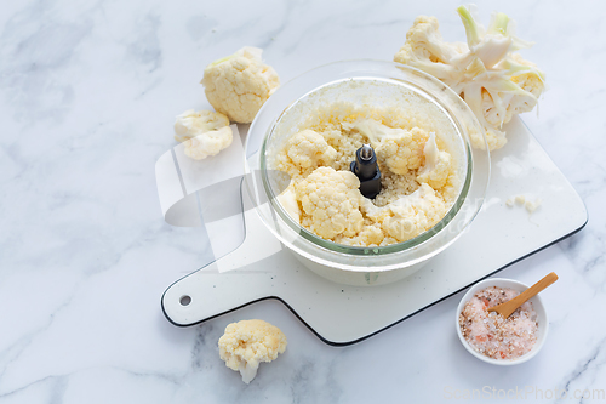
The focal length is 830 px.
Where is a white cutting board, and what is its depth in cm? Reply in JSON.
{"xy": [409, 292], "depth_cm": 71.8}
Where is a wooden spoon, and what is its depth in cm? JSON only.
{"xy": [524, 296], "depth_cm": 69.6}
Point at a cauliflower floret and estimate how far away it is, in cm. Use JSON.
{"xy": [478, 69], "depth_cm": 72.8}
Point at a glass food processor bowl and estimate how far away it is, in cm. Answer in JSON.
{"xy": [361, 94], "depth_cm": 70.6}
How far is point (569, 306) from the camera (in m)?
0.732
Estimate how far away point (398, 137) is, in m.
0.661
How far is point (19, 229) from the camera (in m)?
0.782
